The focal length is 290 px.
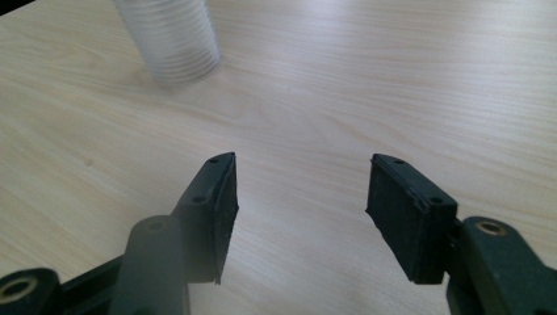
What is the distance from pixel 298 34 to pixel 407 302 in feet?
0.837

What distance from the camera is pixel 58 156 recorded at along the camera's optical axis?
0.216 m

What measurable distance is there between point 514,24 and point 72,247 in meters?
0.391

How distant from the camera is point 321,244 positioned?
14.9 centimetres

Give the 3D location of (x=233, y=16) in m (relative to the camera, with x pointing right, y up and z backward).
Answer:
(-0.053, 0.168, -0.339)

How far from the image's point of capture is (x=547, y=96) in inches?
7.82

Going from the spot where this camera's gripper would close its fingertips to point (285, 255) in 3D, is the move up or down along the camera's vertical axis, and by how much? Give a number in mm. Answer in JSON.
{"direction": "down", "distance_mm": 44}

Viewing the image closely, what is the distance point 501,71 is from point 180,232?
264mm

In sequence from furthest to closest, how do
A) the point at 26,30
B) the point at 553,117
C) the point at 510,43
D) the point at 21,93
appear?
the point at 26,30 → the point at 21,93 → the point at 510,43 → the point at 553,117

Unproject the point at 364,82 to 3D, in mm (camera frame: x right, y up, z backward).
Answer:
(70, 61, -232)

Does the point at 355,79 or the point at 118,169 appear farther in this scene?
the point at 355,79

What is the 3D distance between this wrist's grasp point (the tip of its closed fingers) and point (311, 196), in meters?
0.059

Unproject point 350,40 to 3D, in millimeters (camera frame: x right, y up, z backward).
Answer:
(70, 113, -275)

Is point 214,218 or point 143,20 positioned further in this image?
point 143,20

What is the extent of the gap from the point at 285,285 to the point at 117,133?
0.582 ft

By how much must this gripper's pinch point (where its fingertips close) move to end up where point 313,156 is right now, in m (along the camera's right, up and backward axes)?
(0.014, 0.007, -0.075)

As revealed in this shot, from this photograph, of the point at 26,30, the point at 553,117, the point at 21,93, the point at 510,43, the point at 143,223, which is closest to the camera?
the point at 143,223

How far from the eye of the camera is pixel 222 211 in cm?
8.1

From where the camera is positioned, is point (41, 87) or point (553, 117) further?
point (41, 87)

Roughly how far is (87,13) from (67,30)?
0.159 ft

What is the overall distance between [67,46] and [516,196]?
1.476ft

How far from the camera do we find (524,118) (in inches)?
7.39

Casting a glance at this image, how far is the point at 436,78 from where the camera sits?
0.224 metres

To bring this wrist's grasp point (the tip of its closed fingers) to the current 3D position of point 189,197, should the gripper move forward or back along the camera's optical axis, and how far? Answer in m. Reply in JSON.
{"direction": "back", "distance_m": 0.039}

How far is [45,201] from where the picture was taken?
7.44 inches

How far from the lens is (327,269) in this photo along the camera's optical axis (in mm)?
141

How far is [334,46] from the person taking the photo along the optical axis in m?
0.270
